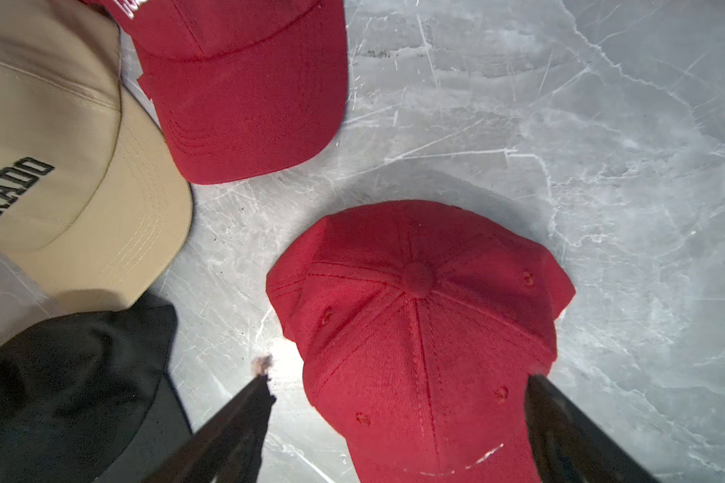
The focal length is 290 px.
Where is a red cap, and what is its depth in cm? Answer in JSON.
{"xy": [419, 301], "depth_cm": 14.0}
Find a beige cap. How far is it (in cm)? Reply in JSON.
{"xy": [94, 202], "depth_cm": 23.2}
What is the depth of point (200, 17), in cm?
17.4
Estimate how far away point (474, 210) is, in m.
0.225
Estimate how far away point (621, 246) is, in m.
0.217
